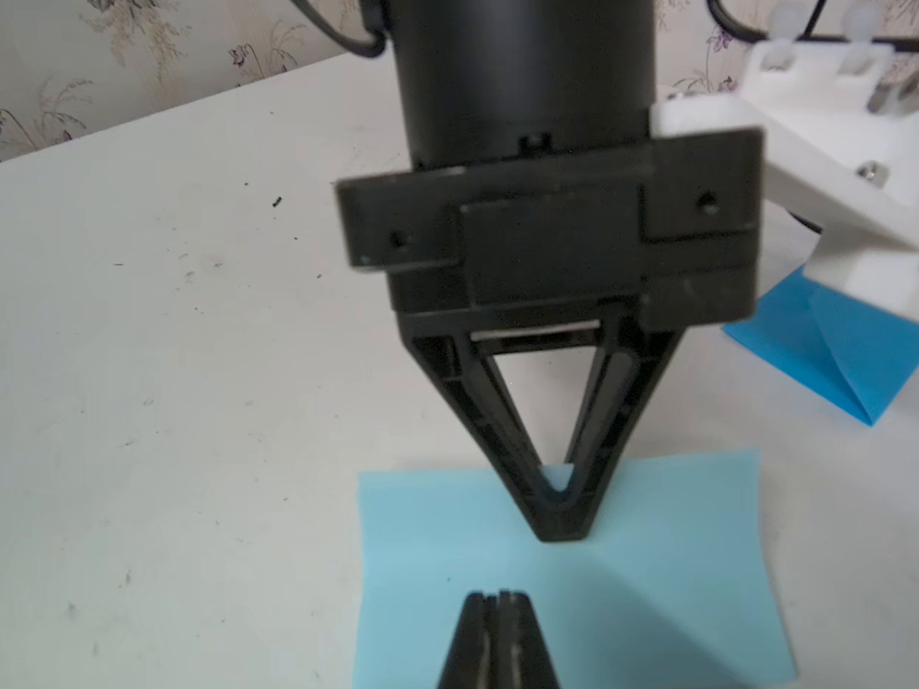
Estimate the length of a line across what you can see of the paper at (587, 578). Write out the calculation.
Physical size ≈ 12.4 cm
Opposite edges: (364, 592), (763, 568)
Apparent size = √((763 - 364)² + (592 - 568)²) = 400 px
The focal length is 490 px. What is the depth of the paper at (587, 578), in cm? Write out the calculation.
Depth = focal length · physical size / apparent size = 490 · 12.4 / 400 = 15.2 cm
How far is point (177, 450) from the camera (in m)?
0.20
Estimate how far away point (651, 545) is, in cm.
15.7
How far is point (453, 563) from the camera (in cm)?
15.9
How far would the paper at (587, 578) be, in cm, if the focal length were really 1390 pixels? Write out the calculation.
Depth = focal length · physical size / apparent size = 1390 · 12.4 / 400 = 43.1 cm
